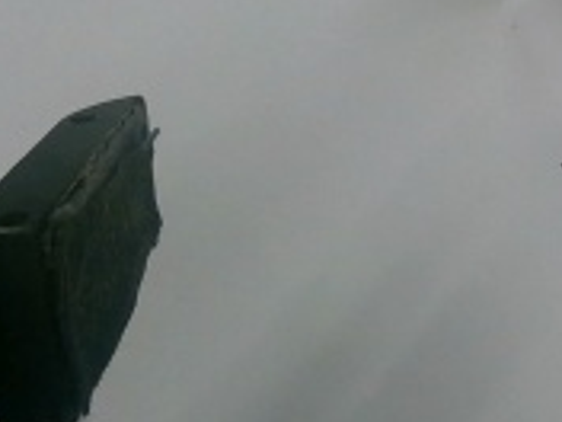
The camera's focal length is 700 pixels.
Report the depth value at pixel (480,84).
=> It's about 21.0 centimetres away.
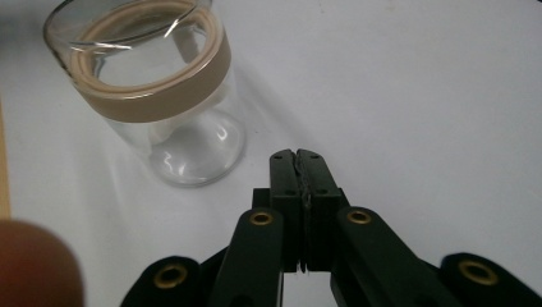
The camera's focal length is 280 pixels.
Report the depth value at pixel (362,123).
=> It's about 21.6 centimetres away.
